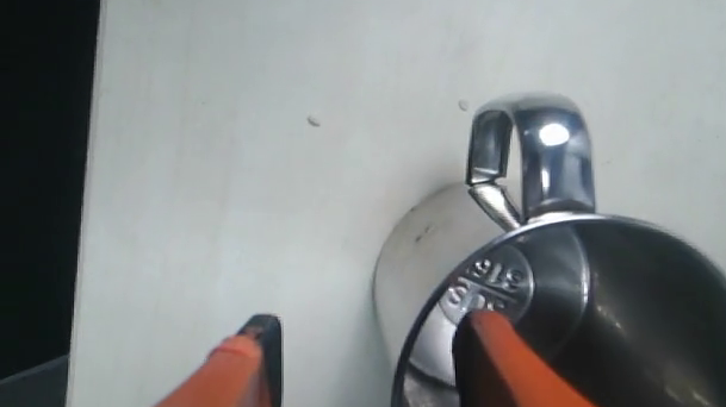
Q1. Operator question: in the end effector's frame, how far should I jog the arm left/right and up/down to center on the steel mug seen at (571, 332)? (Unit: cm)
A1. 6.1 right; 3.1 down

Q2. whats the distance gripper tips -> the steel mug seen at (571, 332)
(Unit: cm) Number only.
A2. 8.8

